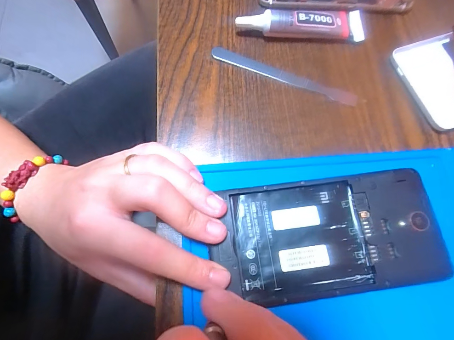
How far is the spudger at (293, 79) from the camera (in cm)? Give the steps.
Edge pixels: (211, 50), (357, 101)
True span: about 12.4 cm
Apparent span = sqrt((357 - 211)^2 + (101 - 50)^2) = 155 px
Focal length: about 260 px
Depth = focal length * true span / apparent span = 260 * 12.4 / 155 = 20.8 cm
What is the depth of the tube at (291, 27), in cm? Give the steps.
Edge pixels: (235, 25), (363, 26)
True span: about 10.5 cm
Apparent span = sqrt((363 - 235)^2 + (26 - 25)^2) = 128 px
Depth = focal length * true span / apparent span = 260 * 10.5 / 128 = 21.3 cm
